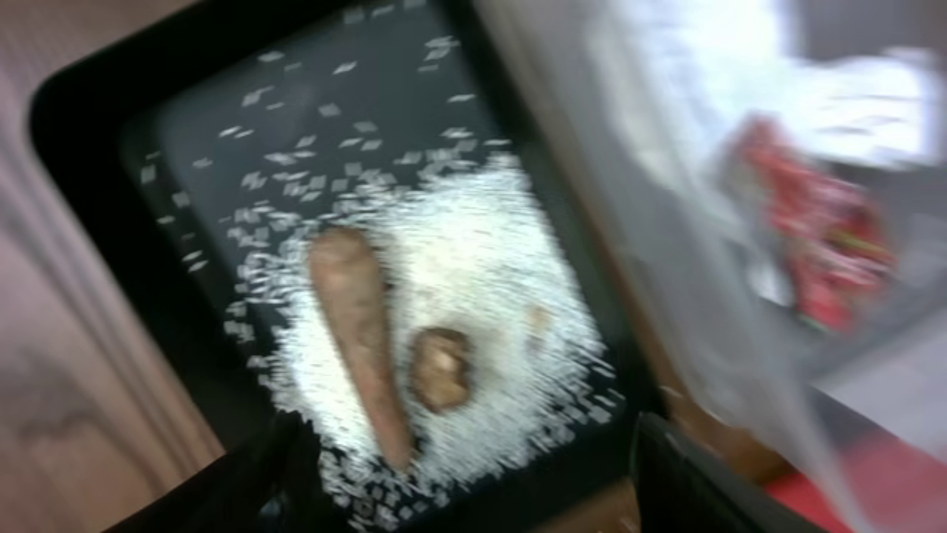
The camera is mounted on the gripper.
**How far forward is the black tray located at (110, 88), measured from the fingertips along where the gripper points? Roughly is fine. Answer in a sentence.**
Projected onto the approach axis, the distance from the fingertips to the black tray located at (110, 88) comes to 15 cm.

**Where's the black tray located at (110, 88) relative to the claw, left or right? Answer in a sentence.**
For alignment with the black tray located at (110, 88), the direction of travel is left.

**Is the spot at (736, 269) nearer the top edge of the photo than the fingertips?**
Yes.

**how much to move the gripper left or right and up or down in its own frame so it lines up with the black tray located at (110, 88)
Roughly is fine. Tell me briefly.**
Move the gripper 16 cm left and 5 cm up.

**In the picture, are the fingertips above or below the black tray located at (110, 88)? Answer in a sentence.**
In the picture, the fingertips are below the black tray located at (110, 88).

